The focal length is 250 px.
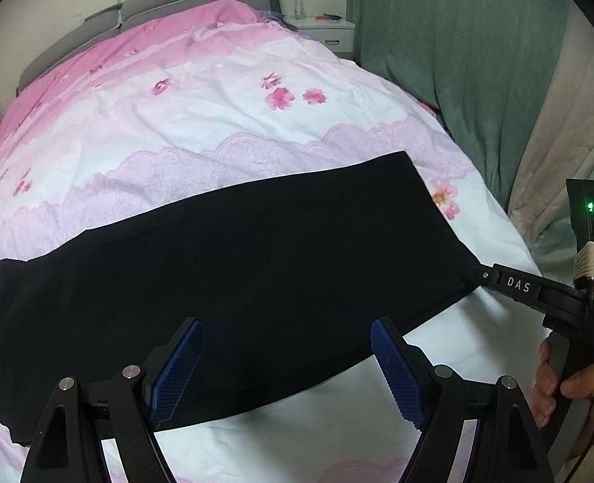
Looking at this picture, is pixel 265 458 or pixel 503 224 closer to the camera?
pixel 265 458

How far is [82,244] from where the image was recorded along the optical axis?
0.234 metres

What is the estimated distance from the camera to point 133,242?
0.780ft

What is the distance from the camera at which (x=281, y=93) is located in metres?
0.329

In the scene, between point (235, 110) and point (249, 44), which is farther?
point (249, 44)

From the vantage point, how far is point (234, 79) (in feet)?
1.186

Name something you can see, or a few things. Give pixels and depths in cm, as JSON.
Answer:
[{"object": "bed", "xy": [216, 109], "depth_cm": 31.8}, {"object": "curtain", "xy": [455, 68], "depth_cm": 76.0}, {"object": "pants", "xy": [249, 270], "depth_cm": 22.7}]

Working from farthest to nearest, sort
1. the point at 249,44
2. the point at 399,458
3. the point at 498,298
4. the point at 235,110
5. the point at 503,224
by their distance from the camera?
the point at 249,44, the point at 235,110, the point at 503,224, the point at 498,298, the point at 399,458

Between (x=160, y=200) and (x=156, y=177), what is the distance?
0.034 metres

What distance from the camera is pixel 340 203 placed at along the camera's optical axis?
0.870 feet

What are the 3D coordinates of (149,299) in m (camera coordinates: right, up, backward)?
(-0.142, -0.055, -0.211)

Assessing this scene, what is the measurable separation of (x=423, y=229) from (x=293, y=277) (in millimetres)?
151

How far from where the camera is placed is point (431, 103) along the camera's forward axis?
98.7cm

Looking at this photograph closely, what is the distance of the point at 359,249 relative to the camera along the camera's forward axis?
0.782ft

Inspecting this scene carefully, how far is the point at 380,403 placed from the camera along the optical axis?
0.167m

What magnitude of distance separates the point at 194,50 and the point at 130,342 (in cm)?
69.2

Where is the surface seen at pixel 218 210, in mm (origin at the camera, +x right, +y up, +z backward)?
(-81, 33, -254)

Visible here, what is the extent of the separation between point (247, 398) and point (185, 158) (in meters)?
0.265
